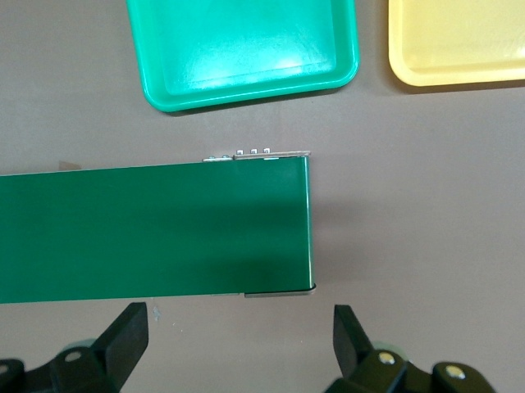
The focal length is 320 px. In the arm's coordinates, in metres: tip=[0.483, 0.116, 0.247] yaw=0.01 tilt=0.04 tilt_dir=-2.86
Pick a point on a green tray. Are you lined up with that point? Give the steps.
Green tray: at (208, 52)
Spot straight below the gripper: (259, 231)
Gap right in the picture ≈ -0.063 m
Gap up in the picture ≈ 0.208 m
Picture right, in the arm's axes = (cos(yaw), sin(yaw)) = (cos(0.01), sin(0.01)) = (1.000, 0.010)
Picture up, in the arm's axes = (-sin(yaw), cos(yaw)) = (-0.010, 1.000)
Move = gap right × picture right + gap up × picture up = -0.063 × (1.000, 0.010) + 0.208 × (-0.010, 1.000) = (-0.065, 0.207) m
Target = tip + move = (0.483, 0.116) + (-0.065, 0.207) = (0.418, 0.323) m
Distance to move = √((-0.065)² + 0.207²) = 0.217 m
Lined up (within 0.02 m)? 0.217 ≥ 0.02, so no
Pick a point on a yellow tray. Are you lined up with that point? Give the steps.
Yellow tray: at (444, 41)
Spot straight below the gripper: (259, 231)
Gap right in the picture ≈ 0.217 m
Gap up in the picture ≈ 0.215 m
Picture right, in the arm's axes = (cos(yaw), sin(yaw)) = (cos(0.01), sin(0.01)) = (1.000, 0.010)
Picture up, in the arm's axes = (-sin(yaw), cos(yaw)) = (-0.010, 1.000)
Move = gap right × picture right + gap up × picture up = 0.217 × (1.000, 0.010) + 0.215 × (-0.010, 1.000) = (0.215, 0.217) m
Target = tip + move = (0.483, 0.116) + (0.215, 0.217) = (0.698, 0.333) m
Distance to move = √(0.215² + 0.217²) = 0.305 m
Lined up (within 0.02 m)? 0.305 ≥ 0.02, so no
